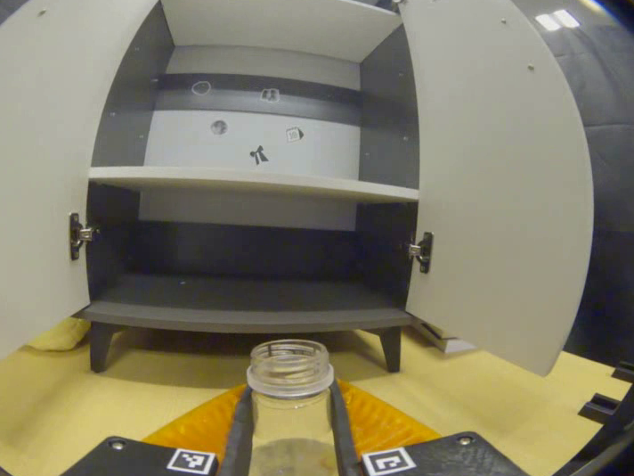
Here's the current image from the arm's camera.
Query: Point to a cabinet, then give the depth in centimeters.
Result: <252, 184>, 37 centimeters
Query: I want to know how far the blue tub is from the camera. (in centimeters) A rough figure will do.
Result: Not found.
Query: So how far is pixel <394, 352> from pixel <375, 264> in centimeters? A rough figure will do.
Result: Around 20 centimeters.
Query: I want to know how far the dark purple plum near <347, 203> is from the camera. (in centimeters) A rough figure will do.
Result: Not found.
